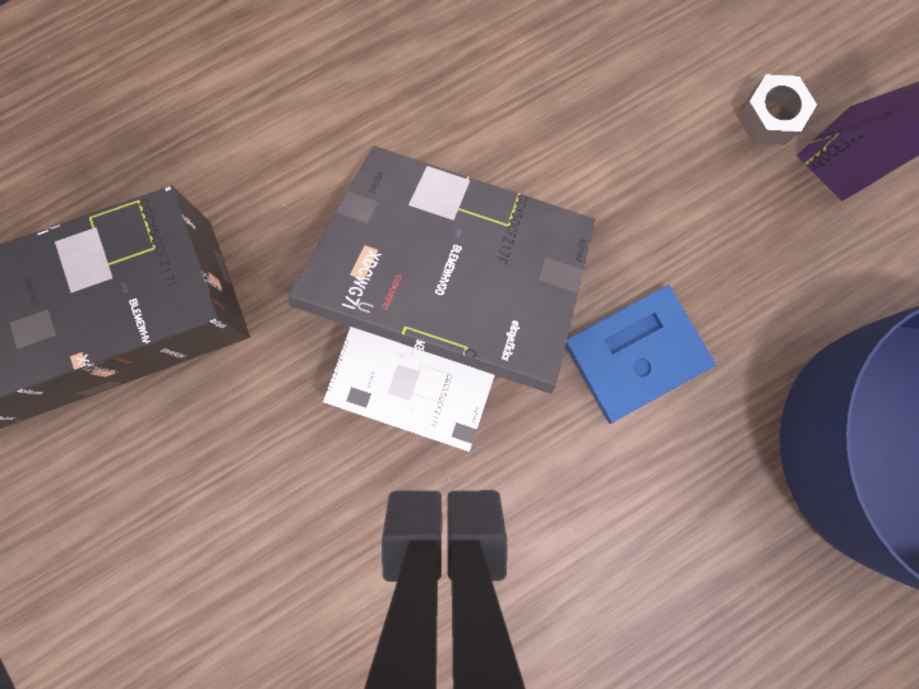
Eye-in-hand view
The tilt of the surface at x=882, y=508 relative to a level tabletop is 0 degrees.
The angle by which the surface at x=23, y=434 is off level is 0 degrees.
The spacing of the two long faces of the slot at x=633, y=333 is 1.1 cm.
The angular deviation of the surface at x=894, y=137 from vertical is 0 degrees.
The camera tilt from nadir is 8 degrees.
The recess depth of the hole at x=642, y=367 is 0.4 cm.
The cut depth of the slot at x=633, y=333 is 0.6 cm.
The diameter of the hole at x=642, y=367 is 1.2 cm.
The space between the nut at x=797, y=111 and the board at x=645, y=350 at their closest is 12.0 cm.
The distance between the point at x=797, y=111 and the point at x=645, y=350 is 19.2 cm.
